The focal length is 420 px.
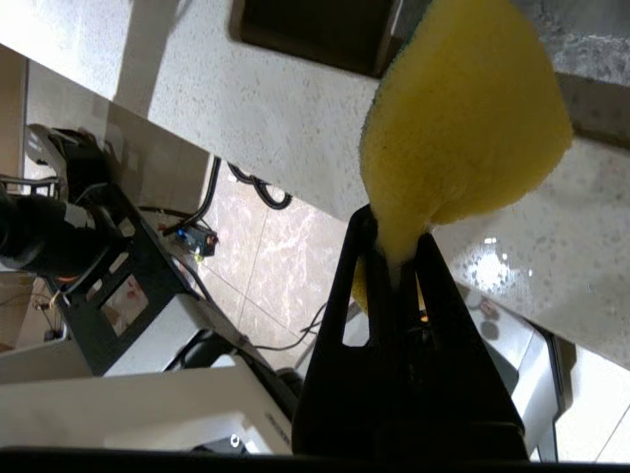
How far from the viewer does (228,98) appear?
0.407 metres

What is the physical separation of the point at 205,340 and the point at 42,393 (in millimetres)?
212

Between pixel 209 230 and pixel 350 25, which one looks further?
pixel 209 230

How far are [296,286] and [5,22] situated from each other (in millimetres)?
1058

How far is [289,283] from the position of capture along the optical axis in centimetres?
155.1

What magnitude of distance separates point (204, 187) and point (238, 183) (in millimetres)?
216

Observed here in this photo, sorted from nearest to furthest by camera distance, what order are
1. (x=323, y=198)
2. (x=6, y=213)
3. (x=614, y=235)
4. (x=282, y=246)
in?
(x=614, y=235), (x=323, y=198), (x=6, y=213), (x=282, y=246)

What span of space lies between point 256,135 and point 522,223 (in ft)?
0.790

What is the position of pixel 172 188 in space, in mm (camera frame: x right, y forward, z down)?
(-636, 1954, -216)

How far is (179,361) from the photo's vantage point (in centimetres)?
45.2

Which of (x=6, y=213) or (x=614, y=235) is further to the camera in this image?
(x=6, y=213)

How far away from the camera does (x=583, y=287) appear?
217 mm

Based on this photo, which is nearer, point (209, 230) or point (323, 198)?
point (323, 198)

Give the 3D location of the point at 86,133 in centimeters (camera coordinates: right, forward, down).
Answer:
(-125.6, 242.0, -56.9)

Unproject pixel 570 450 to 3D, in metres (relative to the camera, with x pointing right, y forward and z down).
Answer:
(0.626, 0.984, 0.526)

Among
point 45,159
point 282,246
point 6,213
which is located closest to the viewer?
point 6,213

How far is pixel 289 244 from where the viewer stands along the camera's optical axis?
1.535 meters

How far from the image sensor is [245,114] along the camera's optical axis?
1.289 feet

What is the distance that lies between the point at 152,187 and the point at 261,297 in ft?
2.739

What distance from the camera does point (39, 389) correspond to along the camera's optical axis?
0.241 metres

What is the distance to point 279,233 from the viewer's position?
5.116ft

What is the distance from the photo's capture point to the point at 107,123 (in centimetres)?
228.4

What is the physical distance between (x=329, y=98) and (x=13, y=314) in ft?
10.599
